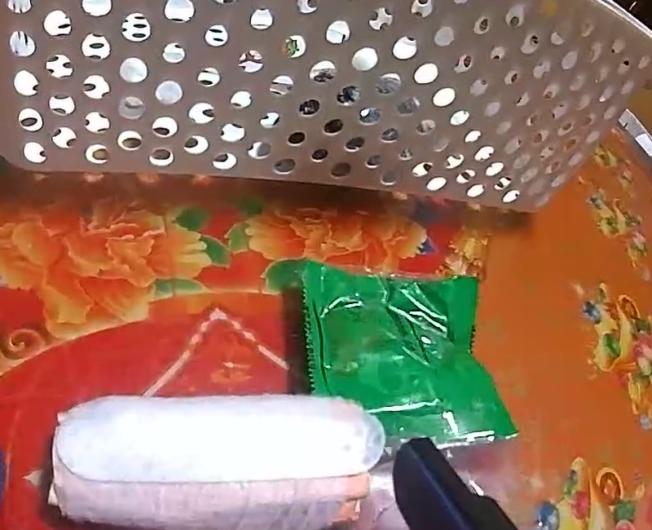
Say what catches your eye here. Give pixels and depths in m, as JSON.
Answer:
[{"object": "green packet", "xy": [392, 347], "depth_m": 0.158}, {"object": "white rolled packet", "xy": [213, 462], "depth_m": 0.101}, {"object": "white perforated basket", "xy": [294, 54], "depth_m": 0.144}]

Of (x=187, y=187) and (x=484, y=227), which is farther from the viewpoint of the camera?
(x=484, y=227)

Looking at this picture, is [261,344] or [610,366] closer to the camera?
[261,344]

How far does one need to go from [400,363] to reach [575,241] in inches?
7.04

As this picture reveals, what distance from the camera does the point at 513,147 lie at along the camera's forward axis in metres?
0.202

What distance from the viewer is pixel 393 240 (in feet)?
0.702

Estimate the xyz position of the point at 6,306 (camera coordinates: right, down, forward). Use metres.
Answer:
(-0.100, 0.012, 0.135)

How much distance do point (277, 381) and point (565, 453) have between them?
12.0 cm

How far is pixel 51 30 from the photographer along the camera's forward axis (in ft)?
0.384

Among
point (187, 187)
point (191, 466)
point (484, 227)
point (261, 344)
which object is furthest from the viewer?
point (484, 227)

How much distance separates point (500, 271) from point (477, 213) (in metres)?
0.037

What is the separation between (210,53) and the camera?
13.7 cm

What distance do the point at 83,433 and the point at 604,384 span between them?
0.216m

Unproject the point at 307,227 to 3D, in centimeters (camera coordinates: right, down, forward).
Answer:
(-0.7, -1.5, 20.1)

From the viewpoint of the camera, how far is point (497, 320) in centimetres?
20.4

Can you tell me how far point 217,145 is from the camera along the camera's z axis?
0.557ft

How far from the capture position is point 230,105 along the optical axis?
6.13 inches

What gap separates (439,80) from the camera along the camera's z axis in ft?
0.533
